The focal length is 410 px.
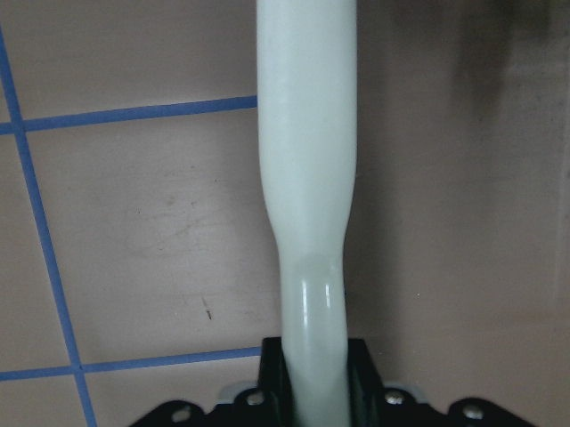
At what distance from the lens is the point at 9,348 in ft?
1.32

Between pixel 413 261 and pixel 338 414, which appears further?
pixel 413 261

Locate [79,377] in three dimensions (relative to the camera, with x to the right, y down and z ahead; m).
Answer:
(-0.208, 0.163, 0.413)

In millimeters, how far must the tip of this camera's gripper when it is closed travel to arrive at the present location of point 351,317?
254

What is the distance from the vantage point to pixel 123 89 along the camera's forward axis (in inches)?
13.78

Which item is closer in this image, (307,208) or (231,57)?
(307,208)

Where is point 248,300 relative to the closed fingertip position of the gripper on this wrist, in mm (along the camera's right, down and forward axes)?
(-49, 25, 238)

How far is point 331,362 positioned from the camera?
14.2cm

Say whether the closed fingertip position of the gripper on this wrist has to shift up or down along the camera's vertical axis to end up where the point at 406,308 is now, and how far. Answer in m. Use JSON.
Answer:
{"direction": "down", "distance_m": 0.034}

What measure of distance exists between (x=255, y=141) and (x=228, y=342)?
19.8cm

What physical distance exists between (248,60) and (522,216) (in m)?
0.29

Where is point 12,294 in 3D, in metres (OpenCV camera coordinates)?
(-0.260, 0.075, 0.390)

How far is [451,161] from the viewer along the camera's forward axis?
14.62 inches

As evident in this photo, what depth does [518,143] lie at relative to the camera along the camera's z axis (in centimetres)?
36.9

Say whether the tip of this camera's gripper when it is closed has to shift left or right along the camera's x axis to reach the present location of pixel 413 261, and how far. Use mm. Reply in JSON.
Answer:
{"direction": "right", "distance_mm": 108}

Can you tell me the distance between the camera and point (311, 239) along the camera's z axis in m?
0.15

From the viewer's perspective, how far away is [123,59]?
344 mm

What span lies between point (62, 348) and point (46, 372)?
0.03 meters

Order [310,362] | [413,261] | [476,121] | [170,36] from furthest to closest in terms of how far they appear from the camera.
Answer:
[413,261] > [476,121] > [170,36] > [310,362]

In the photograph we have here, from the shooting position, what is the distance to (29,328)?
1.310 ft

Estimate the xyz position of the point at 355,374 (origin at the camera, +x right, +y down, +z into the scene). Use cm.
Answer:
(2.2, 5.0, 13.1)

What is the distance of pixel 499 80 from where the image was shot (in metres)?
0.36

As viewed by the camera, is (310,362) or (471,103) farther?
(471,103)

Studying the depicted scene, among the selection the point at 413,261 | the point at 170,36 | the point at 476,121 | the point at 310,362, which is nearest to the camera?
the point at 310,362

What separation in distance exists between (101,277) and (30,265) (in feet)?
0.22

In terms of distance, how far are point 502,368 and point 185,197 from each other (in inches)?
14.18

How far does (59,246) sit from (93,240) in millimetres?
32
